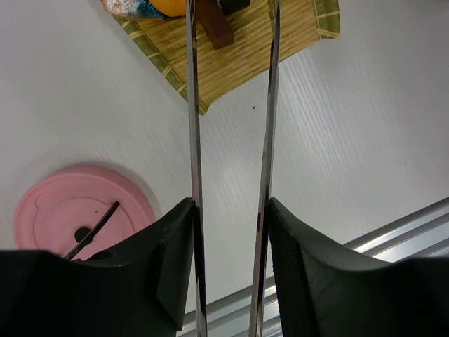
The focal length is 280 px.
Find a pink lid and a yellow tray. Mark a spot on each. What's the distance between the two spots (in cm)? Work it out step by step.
Pink lid: pixel (78, 214), depth ≈ 24.2 cm
Yellow tray: pixel (238, 63), depth ≈ 21.4 cm
Difference in the image plane ≈ 18.7 cm
Depth difference = 24.2 - 21.4 = 2.8 cm
Distance = √(difference in the image plane² + depth difference²) = √(18.7² + 2.8²) = 18.9 cm
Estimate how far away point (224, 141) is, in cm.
25.3
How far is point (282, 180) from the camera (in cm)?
26.7
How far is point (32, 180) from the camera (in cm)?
24.8
